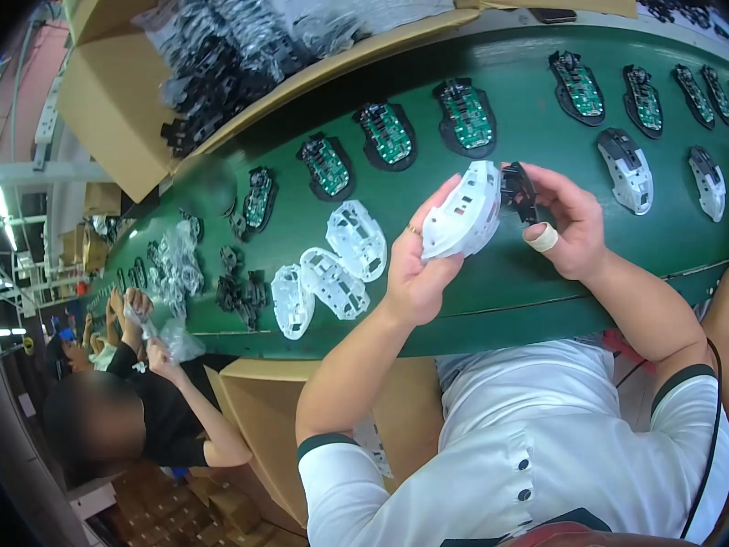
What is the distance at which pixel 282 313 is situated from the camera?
0.444m

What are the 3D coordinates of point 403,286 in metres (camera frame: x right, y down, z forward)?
(0.034, 0.012, 0.246)

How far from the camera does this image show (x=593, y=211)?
18.6 centimetres

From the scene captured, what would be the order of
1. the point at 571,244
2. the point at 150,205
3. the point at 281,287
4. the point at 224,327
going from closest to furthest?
the point at 571,244 → the point at 281,287 → the point at 224,327 → the point at 150,205

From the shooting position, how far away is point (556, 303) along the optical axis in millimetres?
302

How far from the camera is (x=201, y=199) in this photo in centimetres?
53.2

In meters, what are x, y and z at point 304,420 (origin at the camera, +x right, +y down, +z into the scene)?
(-0.078, 0.188, 0.320)

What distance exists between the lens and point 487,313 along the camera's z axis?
1.138ft

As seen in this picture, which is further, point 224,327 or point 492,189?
point 224,327

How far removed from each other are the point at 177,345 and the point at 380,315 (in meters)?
0.447

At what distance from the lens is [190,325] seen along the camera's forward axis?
631 mm

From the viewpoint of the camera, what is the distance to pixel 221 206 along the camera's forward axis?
0.532 m

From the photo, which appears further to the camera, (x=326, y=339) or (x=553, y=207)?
(x=326, y=339)

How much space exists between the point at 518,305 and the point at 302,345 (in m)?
0.347

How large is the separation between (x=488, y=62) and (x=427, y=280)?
0.327m

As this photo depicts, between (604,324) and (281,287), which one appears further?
(281,287)

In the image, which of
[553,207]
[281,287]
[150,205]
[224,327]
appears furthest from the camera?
[150,205]

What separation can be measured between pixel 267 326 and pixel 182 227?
0.331 meters

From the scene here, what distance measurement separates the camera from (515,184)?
0.765 ft

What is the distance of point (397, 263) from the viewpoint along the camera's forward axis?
10.06 inches

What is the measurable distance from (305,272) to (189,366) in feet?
2.287

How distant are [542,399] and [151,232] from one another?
100.7cm

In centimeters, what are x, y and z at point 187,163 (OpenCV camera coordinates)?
(-39.5, -24.1, 49.7)
